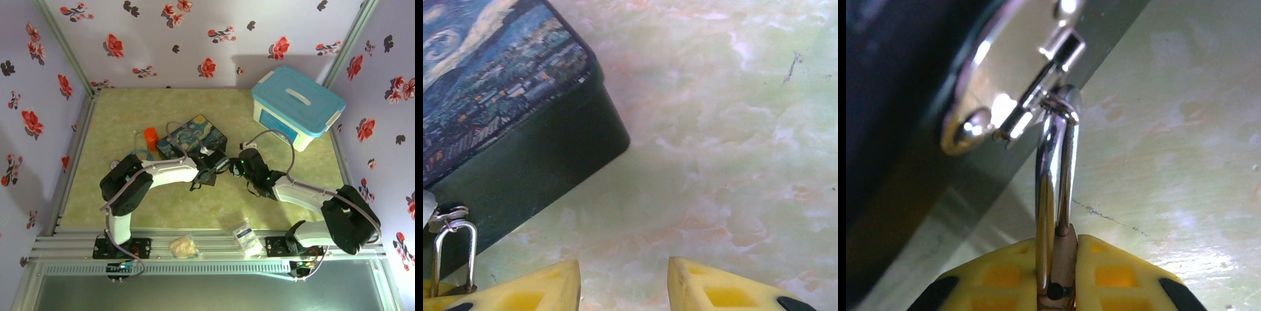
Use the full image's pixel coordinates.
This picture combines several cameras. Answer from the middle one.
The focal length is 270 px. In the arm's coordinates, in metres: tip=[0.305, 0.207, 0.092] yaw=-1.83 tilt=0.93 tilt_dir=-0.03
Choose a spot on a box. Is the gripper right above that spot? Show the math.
Box: pixel (485, 110)
Spot straight below the gripper: (662, 282)
Error right in the image ≈ -0.072 m
Error up in the image ≈ 0.081 m
Image right, in the arm's axes = (cos(yaw), sin(yaw)) = (cos(-1.83), sin(-1.83)) = (-0.256, -0.967)
Image up, in the arm's axes = (-sin(yaw), cos(yaw)) = (0.967, -0.256)
Move = error right × image right + error up × image up = -0.072 × (-0.256, -0.967) + 0.081 × (0.967, -0.256) = (0.097, 0.049) m
Goal = tip + move = (0.305, 0.207) + (0.097, 0.049) = (0.402, 0.256) m
Length of the move = √(0.097² + 0.049²) = 0.109 m
Lined up (within 0.02 m)? 0.109 ≥ 0.02, so no
